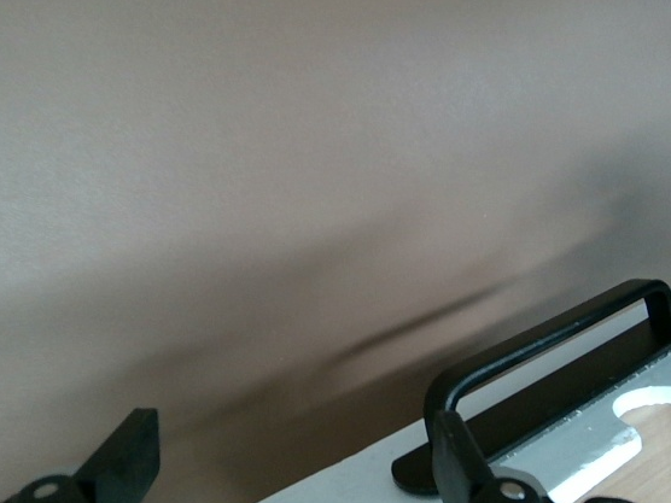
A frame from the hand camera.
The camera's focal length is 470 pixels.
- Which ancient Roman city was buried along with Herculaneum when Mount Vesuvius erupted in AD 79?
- The city was Pompeii.
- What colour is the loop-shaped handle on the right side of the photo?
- The handle is black.
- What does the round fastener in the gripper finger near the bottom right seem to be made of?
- Metal
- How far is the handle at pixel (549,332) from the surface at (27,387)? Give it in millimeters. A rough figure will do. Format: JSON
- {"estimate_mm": 278}
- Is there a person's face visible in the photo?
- No, there isn't.
